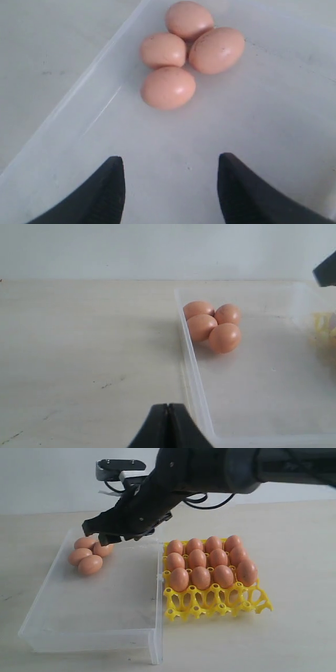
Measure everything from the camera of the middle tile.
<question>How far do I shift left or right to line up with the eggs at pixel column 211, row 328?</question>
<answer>right: 6.7 cm</answer>
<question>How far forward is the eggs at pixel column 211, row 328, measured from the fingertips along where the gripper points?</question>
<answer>29.4 cm</answer>
